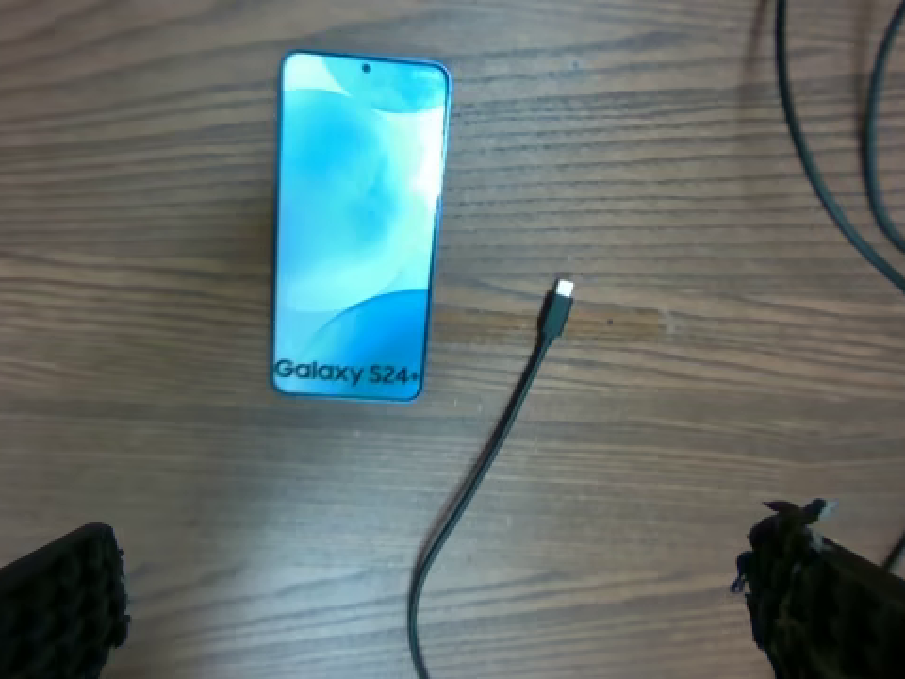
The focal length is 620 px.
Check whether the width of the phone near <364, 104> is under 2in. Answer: Nope.
